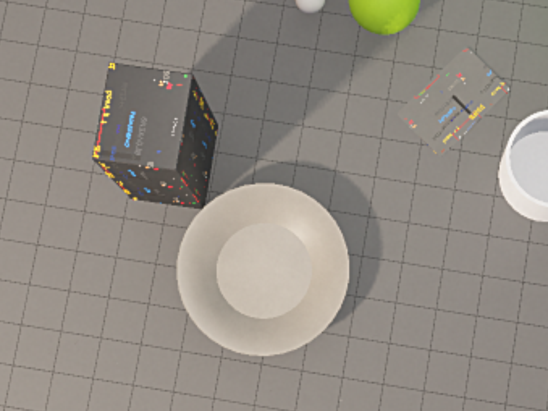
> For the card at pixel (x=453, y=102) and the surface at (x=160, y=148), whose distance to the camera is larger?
the card at pixel (x=453, y=102)
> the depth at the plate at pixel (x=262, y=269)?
139cm
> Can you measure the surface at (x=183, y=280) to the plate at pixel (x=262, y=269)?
7cm
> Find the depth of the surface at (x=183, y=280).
138cm
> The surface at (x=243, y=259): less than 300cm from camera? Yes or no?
yes
